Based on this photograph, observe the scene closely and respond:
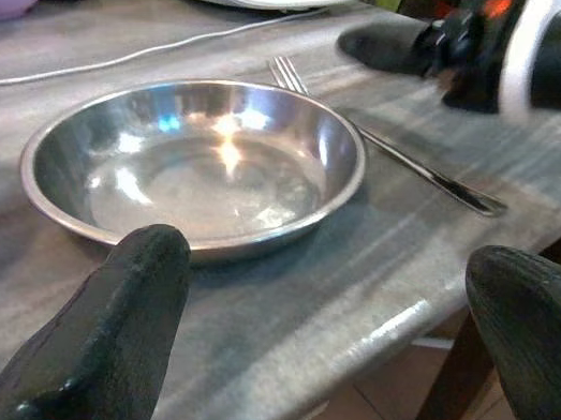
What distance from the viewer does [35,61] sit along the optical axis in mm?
384

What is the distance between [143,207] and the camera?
226mm

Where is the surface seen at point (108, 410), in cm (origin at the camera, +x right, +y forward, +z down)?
(-2.5, 6.2, 2.9)

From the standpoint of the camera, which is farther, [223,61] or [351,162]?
[223,61]

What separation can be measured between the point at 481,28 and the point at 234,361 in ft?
0.596

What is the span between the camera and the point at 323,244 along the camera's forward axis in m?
0.208

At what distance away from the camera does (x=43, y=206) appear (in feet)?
0.578

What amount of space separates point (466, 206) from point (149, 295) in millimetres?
204

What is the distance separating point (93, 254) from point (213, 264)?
0.054 m

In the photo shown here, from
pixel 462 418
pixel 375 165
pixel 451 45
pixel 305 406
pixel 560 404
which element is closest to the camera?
pixel 560 404

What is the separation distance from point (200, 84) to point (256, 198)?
0.289 feet

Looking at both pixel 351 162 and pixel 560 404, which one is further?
pixel 351 162

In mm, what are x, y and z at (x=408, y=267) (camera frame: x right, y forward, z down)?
(59, 198, 27)

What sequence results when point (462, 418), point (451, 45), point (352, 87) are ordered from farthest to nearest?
1. point (462, 418)
2. point (352, 87)
3. point (451, 45)

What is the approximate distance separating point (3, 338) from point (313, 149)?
174 millimetres

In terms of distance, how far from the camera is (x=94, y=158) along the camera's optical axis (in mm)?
237

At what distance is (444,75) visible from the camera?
218mm

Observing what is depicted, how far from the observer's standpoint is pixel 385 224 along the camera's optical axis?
0.726 ft

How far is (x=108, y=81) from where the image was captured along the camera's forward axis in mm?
354

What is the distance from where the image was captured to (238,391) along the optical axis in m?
0.148

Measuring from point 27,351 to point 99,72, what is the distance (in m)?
0.356

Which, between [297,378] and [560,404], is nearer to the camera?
[560,404]

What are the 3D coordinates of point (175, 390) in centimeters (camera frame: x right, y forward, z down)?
(-3.6, 14.7, 6.2)
